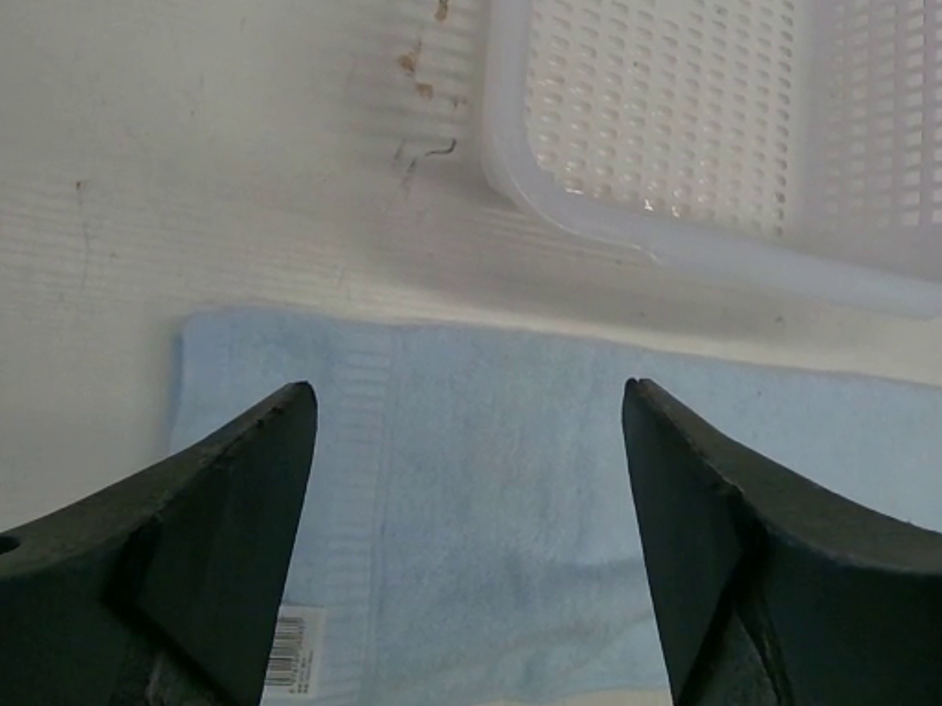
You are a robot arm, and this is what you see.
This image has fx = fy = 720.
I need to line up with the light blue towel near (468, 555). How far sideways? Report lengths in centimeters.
1.0 left
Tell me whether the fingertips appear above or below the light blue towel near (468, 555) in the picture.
above
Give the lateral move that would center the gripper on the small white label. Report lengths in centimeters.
7.4 left
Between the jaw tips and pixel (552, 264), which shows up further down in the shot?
the jaw tips
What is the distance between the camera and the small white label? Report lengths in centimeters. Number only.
27.3
